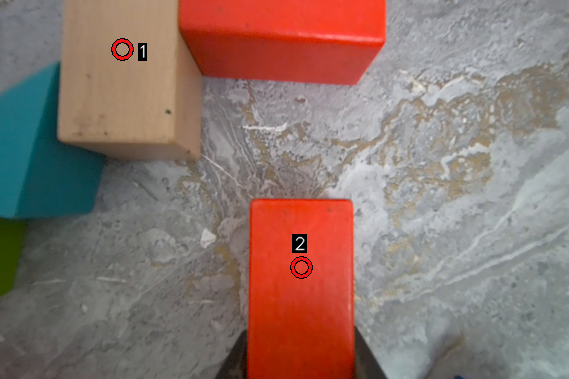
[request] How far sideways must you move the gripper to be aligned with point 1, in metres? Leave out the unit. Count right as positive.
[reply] -0.047
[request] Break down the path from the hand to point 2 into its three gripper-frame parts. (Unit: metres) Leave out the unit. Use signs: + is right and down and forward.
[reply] [0.000, -0.034, -0.004]
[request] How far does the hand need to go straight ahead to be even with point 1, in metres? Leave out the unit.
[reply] 0.016
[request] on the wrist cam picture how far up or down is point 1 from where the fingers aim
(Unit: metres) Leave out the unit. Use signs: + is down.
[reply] -0.086
